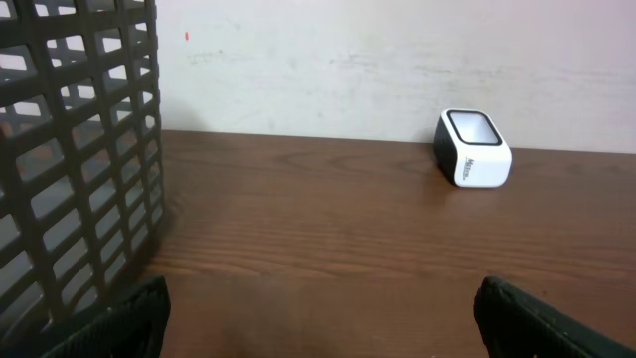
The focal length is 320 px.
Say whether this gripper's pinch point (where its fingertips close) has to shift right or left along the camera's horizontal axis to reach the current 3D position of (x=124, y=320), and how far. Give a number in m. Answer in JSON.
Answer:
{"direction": "left", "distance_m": 0.047}

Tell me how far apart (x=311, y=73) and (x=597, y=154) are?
60.7 cm

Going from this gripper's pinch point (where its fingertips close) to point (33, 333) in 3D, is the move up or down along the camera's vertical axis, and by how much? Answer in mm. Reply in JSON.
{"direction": "down", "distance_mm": 45}

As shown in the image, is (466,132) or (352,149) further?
(352,149)

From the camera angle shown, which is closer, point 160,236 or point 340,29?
point 160,236

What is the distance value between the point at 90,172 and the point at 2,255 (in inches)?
3.03

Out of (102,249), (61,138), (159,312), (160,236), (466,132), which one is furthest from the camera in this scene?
(466,132)

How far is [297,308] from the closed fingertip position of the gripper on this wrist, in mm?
213

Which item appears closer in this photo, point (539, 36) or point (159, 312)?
point (159, 312)

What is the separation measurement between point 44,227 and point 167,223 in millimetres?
218

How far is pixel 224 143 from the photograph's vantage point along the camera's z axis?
564mm

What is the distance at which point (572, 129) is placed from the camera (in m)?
0.643

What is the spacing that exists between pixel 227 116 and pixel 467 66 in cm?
43.9

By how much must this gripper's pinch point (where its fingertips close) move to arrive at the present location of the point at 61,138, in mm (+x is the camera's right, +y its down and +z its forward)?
(-132, -55, 69)

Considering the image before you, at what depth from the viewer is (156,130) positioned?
0.917 ft

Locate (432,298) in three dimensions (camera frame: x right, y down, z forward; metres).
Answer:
(0.109, 0.116, 0.312)

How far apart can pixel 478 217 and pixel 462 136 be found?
0.459 feet

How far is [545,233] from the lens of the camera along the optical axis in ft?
1.355

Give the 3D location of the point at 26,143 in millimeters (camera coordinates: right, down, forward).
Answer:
(-132, -16, 143)

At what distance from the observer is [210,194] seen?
0.431 meters

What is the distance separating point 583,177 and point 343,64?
46.5 cm

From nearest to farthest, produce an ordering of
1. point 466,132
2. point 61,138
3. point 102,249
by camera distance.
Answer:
point 61,138, point 102,249, point 466,132

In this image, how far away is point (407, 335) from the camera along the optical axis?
276 mm

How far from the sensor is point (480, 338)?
278 millimetres

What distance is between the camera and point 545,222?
1.426ft

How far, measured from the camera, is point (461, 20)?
52.9 centimetres

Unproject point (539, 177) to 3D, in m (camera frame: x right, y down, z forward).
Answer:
(0.373, -0.003, 0.546)
